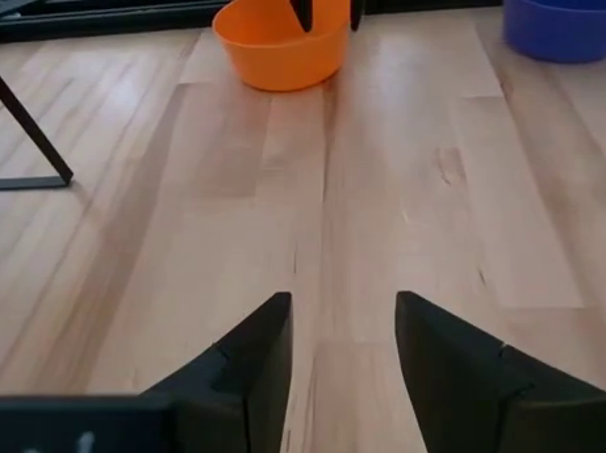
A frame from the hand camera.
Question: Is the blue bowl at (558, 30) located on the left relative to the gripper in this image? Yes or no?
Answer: no

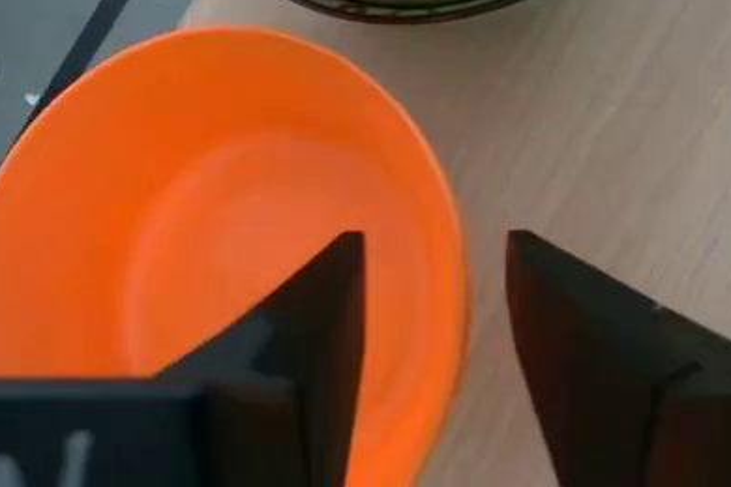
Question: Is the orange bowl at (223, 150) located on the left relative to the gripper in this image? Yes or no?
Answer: yes

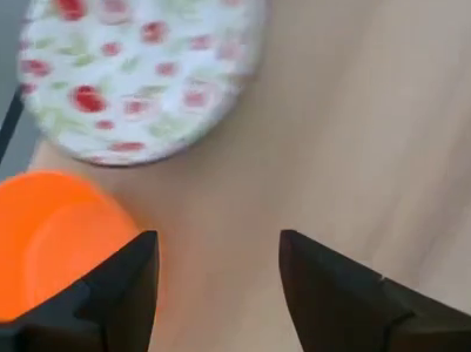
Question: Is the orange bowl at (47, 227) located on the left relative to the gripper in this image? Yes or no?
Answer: yes

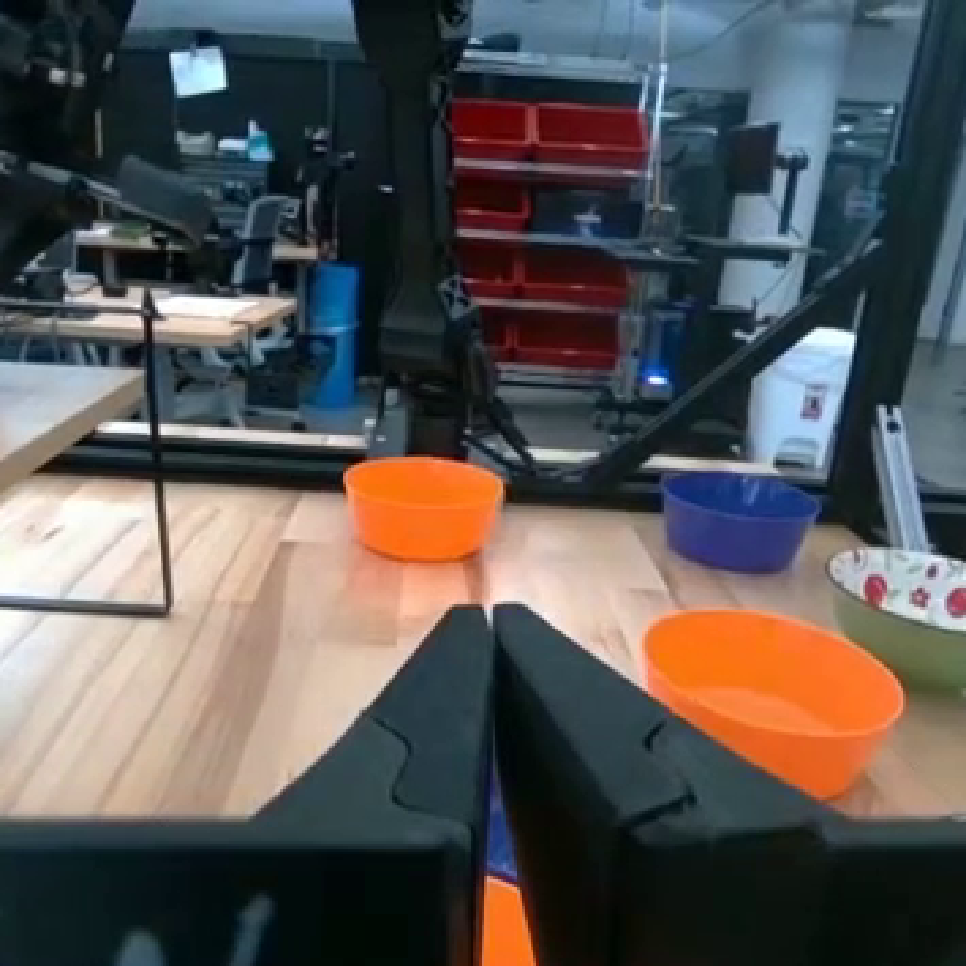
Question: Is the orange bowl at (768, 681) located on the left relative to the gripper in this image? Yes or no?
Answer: no

